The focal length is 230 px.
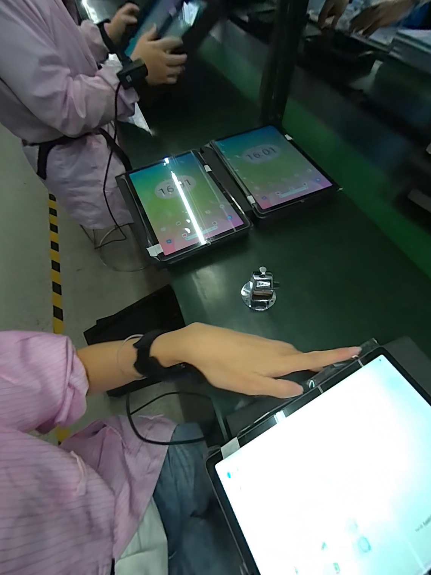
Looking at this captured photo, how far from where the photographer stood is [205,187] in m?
0.453

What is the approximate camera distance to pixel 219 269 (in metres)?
0.416

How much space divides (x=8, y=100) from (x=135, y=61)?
0.379 meters

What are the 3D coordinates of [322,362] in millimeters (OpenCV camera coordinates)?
(112, 79, 242)

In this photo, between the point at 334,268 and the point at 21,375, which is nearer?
the point at 21,375

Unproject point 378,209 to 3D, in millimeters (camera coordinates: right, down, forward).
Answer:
(361, -174, 512)

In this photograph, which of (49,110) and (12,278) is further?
(12,278)

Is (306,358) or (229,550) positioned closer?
(306,358)

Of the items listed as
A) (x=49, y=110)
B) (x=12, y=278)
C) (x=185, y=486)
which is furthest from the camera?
(x=12, y=278)

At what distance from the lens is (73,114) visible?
59.4cm

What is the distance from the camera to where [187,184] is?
0.468m

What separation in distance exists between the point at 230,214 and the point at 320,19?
1.327 meters

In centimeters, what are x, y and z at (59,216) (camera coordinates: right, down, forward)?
(-115.1, -52.0, 170.6)

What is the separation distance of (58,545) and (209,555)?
1.032ft

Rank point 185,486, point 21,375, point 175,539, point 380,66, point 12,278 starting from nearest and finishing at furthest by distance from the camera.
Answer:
point 21,375 → point 175,539 → point 185,486 → point 380,66 → point 12,278

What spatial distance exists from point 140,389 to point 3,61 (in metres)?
1.062

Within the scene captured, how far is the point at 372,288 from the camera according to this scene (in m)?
0.380

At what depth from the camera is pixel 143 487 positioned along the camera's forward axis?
36.4 cm

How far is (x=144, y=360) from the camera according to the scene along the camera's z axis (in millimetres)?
267

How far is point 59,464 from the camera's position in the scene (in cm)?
22.7

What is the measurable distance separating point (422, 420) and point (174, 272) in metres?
0.377

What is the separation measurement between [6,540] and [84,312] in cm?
146.4

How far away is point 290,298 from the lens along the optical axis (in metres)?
0.415
